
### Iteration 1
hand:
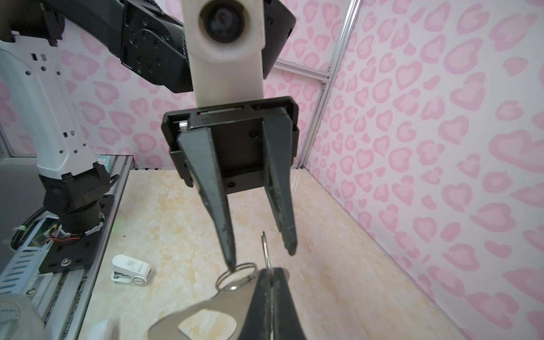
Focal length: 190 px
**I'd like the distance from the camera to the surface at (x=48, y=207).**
Measured from the camera, the surface at (x=48, y=207) is 34.0 centimeters away.

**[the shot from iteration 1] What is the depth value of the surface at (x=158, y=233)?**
The picture puts the surface at (x=158, y=233) at a depth of 45.7 centimeters.

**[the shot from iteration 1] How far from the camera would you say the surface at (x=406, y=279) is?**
The estimated depth of the surface at (x=406, y=279) from the camera is 51.7 centimeters.


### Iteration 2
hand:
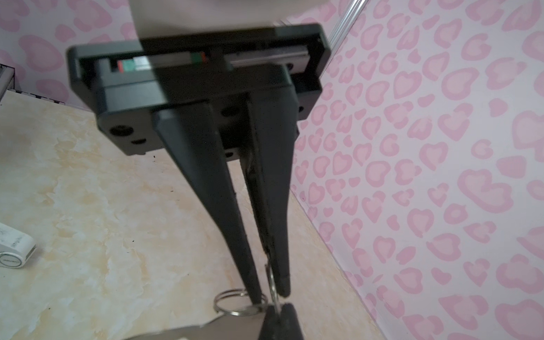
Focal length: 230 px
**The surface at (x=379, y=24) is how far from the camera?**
The distance from the camera to the surface at (x=379, y=24) is 72.7 centimeters.

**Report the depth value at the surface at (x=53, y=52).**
The surface at (x=53, y=52) appears at a camera distance of 56.0 centimeters.

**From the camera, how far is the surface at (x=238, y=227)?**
Looking through the camera, the surface at (x=238, y=227) is about 9.0 centimeters away.

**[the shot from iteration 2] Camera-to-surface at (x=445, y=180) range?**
Looking through the camera, the surface at (x=445, y=180) is about 53.1 centimeters away.


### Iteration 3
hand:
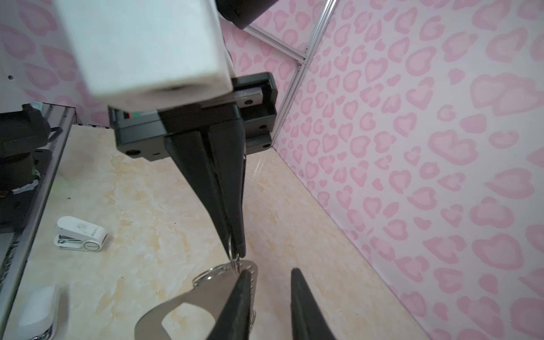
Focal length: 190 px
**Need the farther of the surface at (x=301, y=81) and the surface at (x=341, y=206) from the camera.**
Comparing how far the surface at (x=301, y=81) and the surface at (x=341, y=206) are from the camera, the farther is the surface at (x=301, y=81).

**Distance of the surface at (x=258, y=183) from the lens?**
The surface at (x=258, y=183) is at a depth of 66.9 centimeters.

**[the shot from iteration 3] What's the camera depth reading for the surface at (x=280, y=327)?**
Relative to the camera, the surface at (x=280, y=327) sits at a depth of 34.7 centimeters.

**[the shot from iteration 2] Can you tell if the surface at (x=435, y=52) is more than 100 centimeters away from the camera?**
nope

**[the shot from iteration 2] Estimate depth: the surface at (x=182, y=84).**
The estimated depth of the surface at (x=182, y=84) from the camera is 8.7 centimeters.

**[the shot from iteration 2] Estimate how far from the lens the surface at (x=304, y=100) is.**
The estimated depth of the surface at (x=304, y=100) from the camera is 12.7 centimeters.

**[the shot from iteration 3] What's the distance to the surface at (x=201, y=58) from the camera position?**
The surface at (x=201, y=58) lies at roughly 4.7 centimeters from the camera.

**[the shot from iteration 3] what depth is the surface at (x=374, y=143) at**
The surface at (x=374, y=143) has a depth from the camera of 61.7 centimeters.

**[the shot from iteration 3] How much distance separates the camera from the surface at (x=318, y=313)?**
The distance from the camera to the surface at (x=318, y=313) is 6.7 centimeters.

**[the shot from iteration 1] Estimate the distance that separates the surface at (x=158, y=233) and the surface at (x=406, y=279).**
Going straight from the surface at (x=158, y=233) to the surface at (x=406, y=279) covers 65.8 centimeters.

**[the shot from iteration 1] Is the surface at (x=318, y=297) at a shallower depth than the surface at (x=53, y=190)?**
nope

